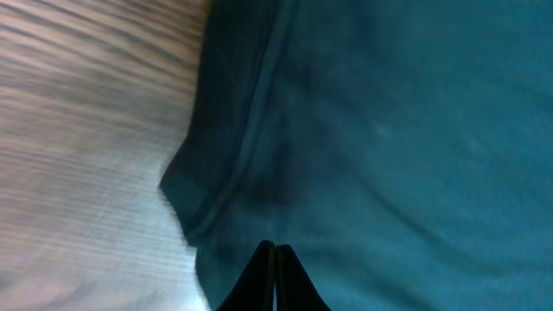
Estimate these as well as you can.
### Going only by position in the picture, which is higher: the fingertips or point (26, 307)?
The fingertips

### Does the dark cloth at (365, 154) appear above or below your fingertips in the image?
Above

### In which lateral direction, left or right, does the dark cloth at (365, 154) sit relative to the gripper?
Right

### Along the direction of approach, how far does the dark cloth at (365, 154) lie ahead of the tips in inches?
1.2 inches

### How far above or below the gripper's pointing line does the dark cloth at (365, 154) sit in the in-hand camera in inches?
0.9 inches up

